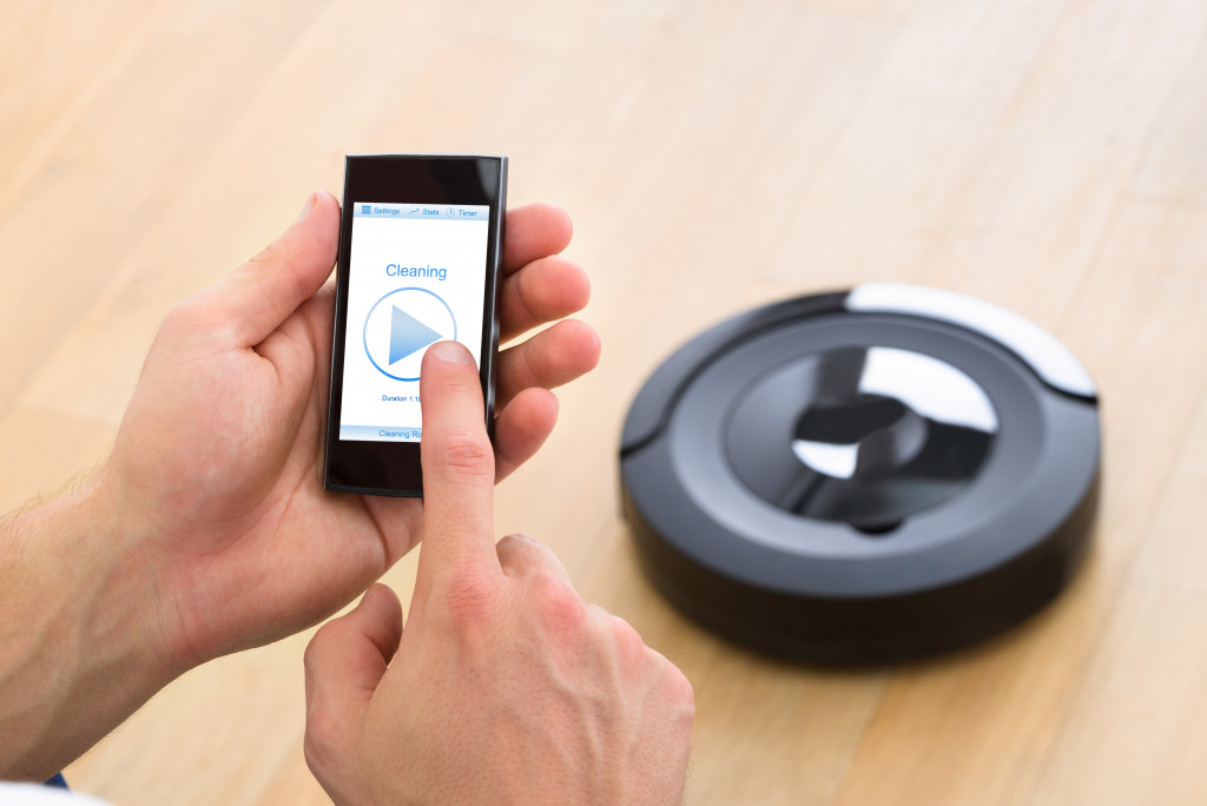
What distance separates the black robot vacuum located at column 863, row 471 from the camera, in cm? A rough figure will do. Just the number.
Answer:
144
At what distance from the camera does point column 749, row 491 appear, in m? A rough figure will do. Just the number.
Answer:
1.45
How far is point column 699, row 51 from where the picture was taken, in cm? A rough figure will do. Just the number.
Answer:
191
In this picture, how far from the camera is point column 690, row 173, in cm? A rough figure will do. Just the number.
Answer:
180
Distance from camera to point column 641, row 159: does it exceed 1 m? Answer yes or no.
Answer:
Yes.
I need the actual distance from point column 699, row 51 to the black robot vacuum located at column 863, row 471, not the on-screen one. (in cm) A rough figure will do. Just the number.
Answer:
62
